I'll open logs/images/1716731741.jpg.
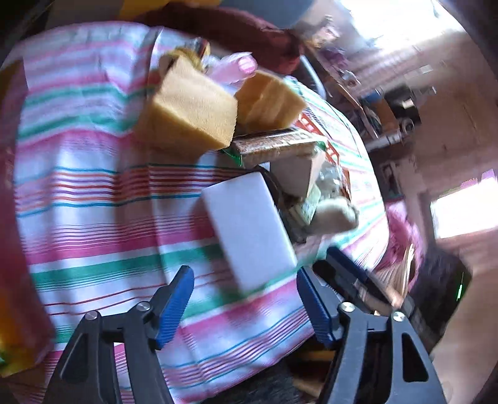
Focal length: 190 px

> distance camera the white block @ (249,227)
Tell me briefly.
16.6 cm from the camera.
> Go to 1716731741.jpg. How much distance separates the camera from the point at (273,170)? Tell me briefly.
Maybe 21.7 cm.
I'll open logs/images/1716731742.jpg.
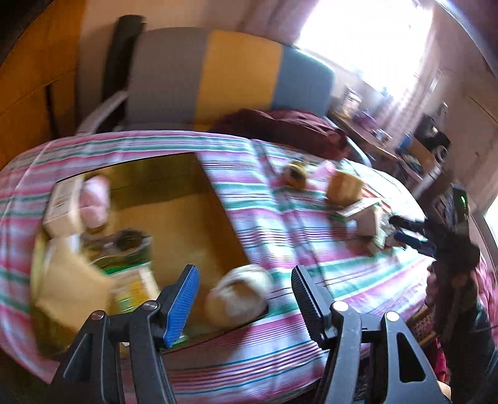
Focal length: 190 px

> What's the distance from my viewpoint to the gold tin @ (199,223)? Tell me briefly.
Around 27.5 cm.
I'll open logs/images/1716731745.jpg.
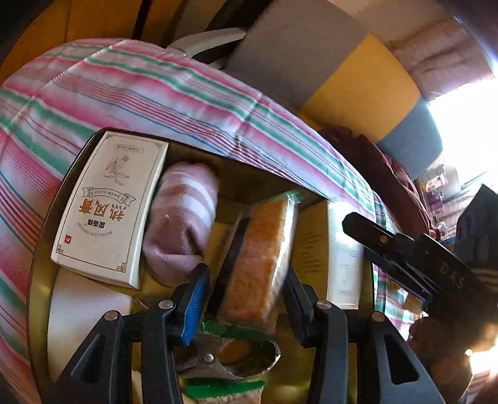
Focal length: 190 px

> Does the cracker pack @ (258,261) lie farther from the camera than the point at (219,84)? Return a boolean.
False
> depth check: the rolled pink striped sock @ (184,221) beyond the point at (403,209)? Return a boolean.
False
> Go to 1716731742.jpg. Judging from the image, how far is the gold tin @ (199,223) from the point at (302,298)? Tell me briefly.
Around 21.3 cm.
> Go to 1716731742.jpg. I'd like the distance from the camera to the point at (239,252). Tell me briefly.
Depth: 25.0 cm.
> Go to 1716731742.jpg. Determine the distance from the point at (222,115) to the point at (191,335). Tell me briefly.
Best guess: 93.1 cm.
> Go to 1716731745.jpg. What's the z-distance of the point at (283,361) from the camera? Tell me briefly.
Roughly 13.5 cm from the viewpoint.
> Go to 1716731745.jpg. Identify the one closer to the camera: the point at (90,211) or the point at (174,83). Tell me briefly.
The point at (90,211), I think.
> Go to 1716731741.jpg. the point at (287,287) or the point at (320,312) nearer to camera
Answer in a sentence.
It looks like the point at (320,312) is nearer.
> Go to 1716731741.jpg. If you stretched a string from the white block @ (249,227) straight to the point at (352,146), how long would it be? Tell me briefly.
Estimated: 57.8 cm.
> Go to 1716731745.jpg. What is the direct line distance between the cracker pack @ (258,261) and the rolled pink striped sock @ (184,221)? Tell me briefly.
Roughly 4.7 cm in a straight line.
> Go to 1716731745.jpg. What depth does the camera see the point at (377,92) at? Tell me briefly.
51.5 cm, roughly.
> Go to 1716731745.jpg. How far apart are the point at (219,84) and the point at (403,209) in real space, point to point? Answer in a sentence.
It's about 51.8 cm.
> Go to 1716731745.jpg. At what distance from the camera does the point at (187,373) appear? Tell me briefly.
8.8 cm, roughly.
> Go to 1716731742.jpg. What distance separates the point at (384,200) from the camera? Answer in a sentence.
It's roughly 53.1 cm from the lens.
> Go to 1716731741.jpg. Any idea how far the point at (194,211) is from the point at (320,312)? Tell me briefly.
roughly 13.1 cm
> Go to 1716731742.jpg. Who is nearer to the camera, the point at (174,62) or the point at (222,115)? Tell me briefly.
Should be the point at (174,62).
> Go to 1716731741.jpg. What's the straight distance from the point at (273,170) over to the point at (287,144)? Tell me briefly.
About 4.4 cm.
